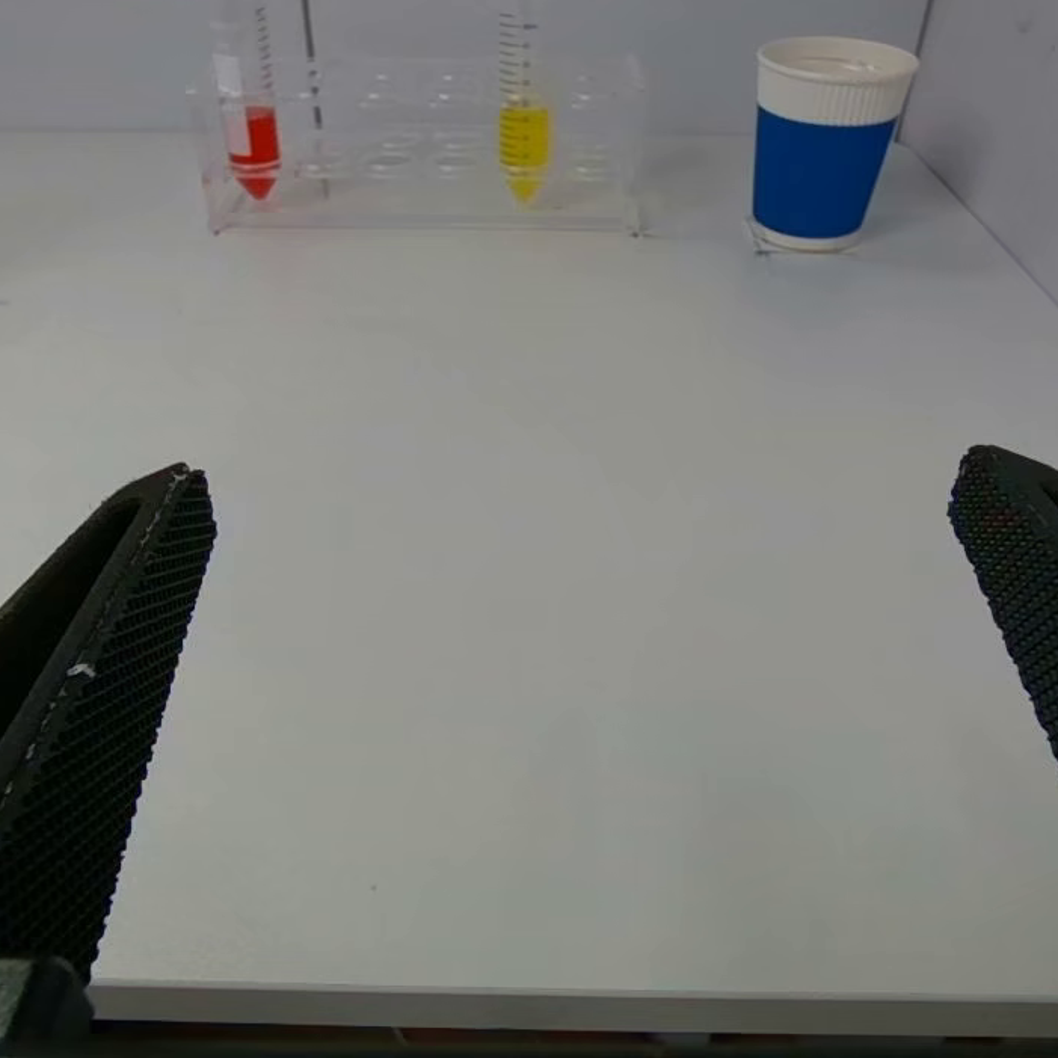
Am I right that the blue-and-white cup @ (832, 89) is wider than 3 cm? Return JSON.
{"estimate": true}
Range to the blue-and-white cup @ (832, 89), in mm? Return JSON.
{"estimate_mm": 461}
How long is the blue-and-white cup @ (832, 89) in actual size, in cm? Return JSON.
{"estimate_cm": 10.9}
